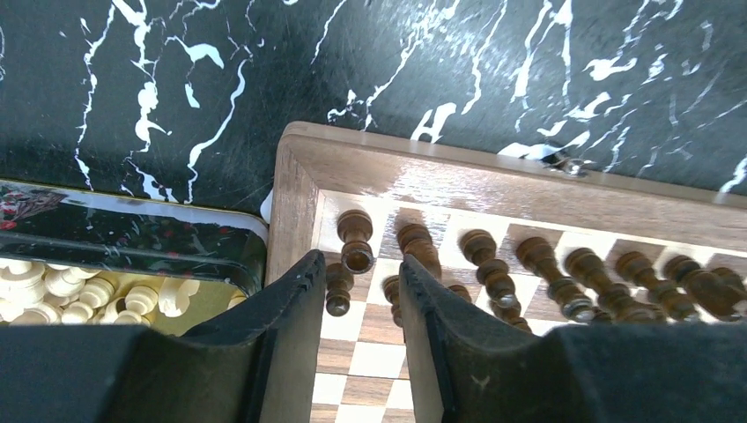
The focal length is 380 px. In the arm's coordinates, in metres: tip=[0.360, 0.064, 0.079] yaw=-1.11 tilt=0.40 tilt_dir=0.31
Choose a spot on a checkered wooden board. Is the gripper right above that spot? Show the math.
Checkered wooden board: pixel (361, 387)
Going straight down, the gripper lands at: (356, 220)
Gap right in the picture ≈ 0.003 m
Gap up in the picture ≈ -0.123 m
Picture right, in the arm's axes = (cos(yaw), sin(yaw)) = (cos(-1.11), sin(-1.11)) = (0.445, -0.896)
Picture up, in the arm's axes = (-sin(yaw), cos(yaw)) = (0.896, 0.445)
Move = gap right · picture right + gap up · picture up = 0.003 · (0.445, -0.896) + (-0.123) · (0.896, 0.445) = (-0.109, -0.057) m
New position = tip + move = (0.360, 0.064) + (-0.109, -0.057) = (0.251, 0.007) m
Distance to move = √((-0.109)² + (-0.057)²) = 0.123 m
Lined up (within 0.02 m)? 0.123 ≥ 0.02, so no
